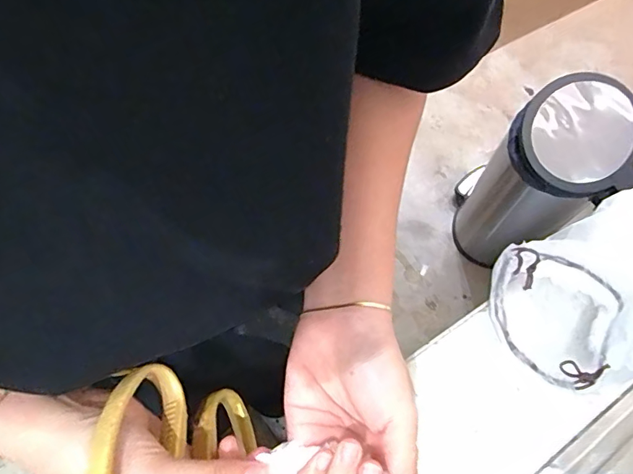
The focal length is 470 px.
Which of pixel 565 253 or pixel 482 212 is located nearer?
pixel 565 253

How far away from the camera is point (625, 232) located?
0.344 metres

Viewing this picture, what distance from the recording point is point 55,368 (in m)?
0.213

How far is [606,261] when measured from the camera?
331mm

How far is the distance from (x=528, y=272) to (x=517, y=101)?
1.204 metres

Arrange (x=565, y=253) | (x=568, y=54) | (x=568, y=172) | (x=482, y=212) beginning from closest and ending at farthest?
(x=565, y=253) → (x=568, y=172) → (x=482, y=212) → (x=568, y=54)

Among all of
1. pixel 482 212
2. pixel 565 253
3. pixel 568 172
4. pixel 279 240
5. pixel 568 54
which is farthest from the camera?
pixel 568 54

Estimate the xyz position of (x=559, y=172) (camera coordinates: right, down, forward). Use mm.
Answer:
(458, -122, 834)

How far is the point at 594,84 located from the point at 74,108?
986 mm

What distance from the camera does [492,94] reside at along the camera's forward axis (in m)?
1.432

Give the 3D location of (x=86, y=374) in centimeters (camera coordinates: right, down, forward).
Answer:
(-10.2, 6.3, 22.1)

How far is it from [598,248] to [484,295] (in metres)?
0.866

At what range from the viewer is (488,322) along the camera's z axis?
0.365 m

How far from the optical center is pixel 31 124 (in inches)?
8.27

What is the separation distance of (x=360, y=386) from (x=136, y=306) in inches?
4.44

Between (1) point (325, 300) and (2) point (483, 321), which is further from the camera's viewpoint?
(2) point (483, 321)

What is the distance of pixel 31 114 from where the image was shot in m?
0.210

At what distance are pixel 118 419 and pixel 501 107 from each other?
1.432 metres

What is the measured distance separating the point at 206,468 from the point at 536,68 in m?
1.708

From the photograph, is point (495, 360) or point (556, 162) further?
point (556, 162)

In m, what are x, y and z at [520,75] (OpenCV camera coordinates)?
(0.630, -0.495, 1.394)

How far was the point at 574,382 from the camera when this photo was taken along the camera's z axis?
28.9 centimetres

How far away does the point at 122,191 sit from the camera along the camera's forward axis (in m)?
0.218
